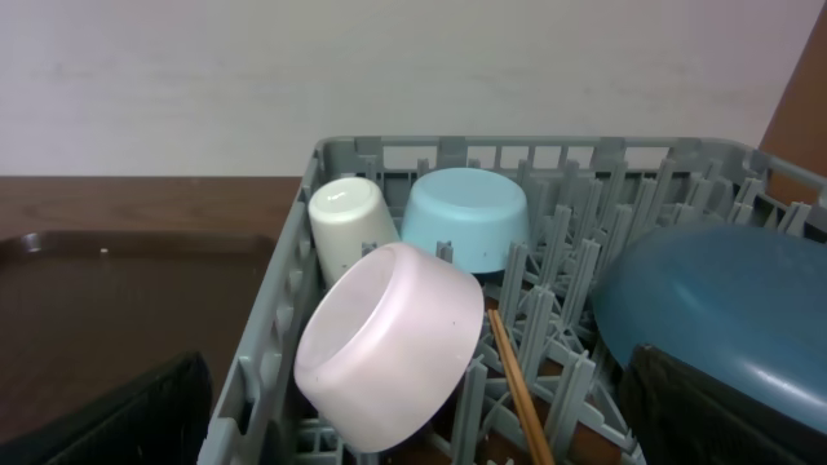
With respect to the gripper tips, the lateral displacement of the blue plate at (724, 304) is 161 mm to the right.
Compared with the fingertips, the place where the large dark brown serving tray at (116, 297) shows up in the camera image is higher.
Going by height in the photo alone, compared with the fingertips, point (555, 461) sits lower.
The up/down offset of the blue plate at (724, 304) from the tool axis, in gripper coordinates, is 52 mm down.
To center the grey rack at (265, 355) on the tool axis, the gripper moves 73 mm to the left and 73 mm down.
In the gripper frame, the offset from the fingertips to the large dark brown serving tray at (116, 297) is 263 mm to the left, 138 mm down and 239 mm forward.
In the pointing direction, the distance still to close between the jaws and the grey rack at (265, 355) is 92 mm.
